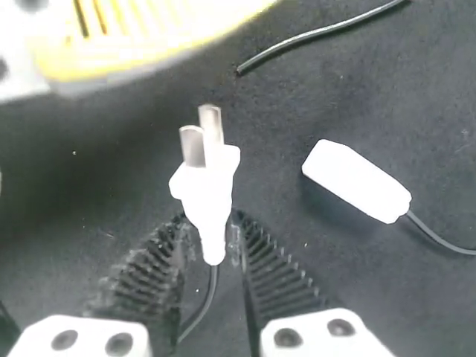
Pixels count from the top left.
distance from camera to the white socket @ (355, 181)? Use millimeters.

I'd estimate 156mm.

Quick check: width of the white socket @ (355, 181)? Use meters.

Best guess: 0.021m.

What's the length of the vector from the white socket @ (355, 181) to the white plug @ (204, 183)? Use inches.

Approximately 3.2in.

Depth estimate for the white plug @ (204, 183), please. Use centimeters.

About 11.0cm.

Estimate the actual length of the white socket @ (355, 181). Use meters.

Somewhere around 0.054m.

